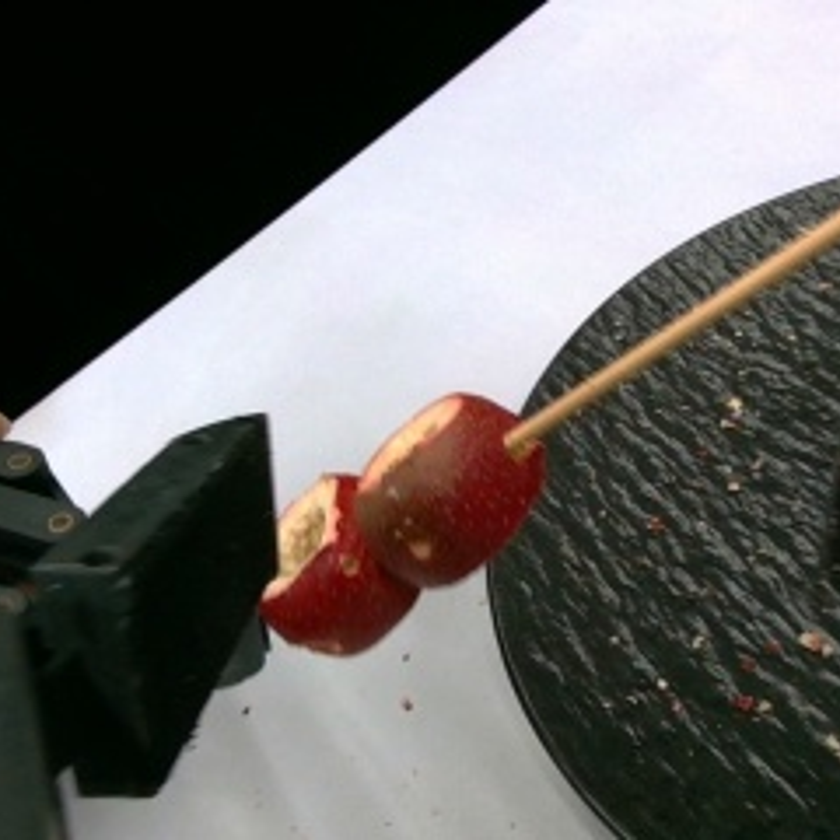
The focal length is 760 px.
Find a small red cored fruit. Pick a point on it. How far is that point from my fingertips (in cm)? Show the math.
Where the fingertips would meet: pixel (555, 463), depth ≈ 11.2 cm
Small red cored fruit: pixel (449, 491), depth ≈ 11.2 cm
Forward = object depth − fingertip depth = 11.2 − 11.2 = 0.0 cm
Right of the fingertips ≈ -1.6 cm
Down from the fingertips ≈ 0.4 cm
Distance = √(forward² + right² + down²) = √(0.0² + (-1.6)² + 0.4²) = 1.6 cm
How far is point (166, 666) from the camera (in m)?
0.069
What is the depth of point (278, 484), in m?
0.302
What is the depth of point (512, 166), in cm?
38.7
